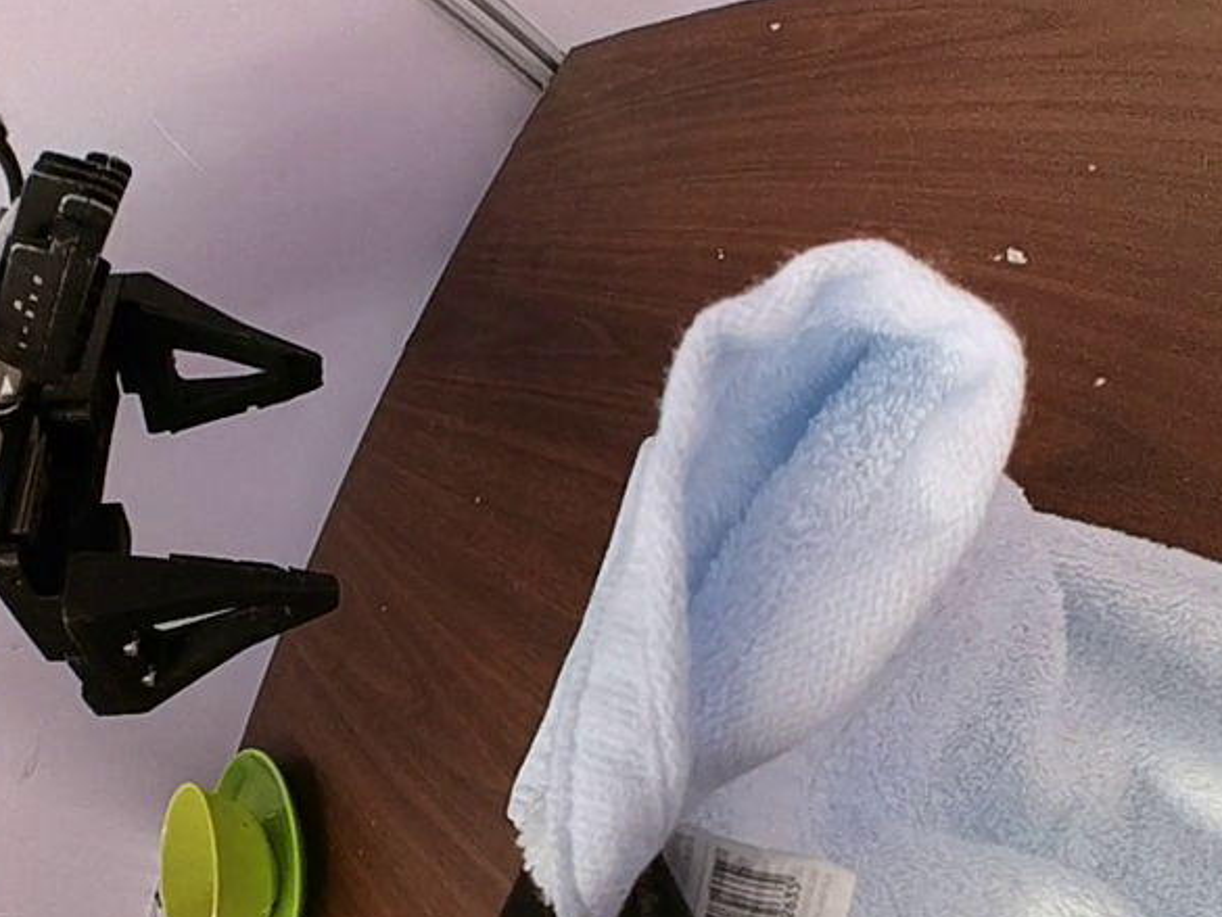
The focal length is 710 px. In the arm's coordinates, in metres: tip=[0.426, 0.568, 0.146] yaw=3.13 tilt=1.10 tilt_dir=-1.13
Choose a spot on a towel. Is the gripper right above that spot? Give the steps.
Towel: at (930, 684)
Where the gripper would land: (869, 843)
Gap right in the picture ≈ 0.025 m
Gap up in the picture ≈ 0.040 m
Picture right, in the arm's axes = (cos(yaw), sin(yaw)) = (cos(3.13), sin(3.13)) = (-1.000, 0.012)
Picture up, in the arm's axes = (-sin(yaw), cos(yaw)) = (-0.012, -1.000)
Move = gap right × picture right + gap up × picture up = 0.025 × (-1.000, 0.012) + 0.040 × (-0.012, -1.000) = (-0.025, -0.040) m
Goal = tip + move = (0.426, 0.568) + (-0.025, -0.040) = (0.401, 0.528) m
Distance to move = √((-0.025)² + (-0.040)²) = 0.047 m
Lined up (within 0.02 m)? 0.047 ≥ 0.02, so no
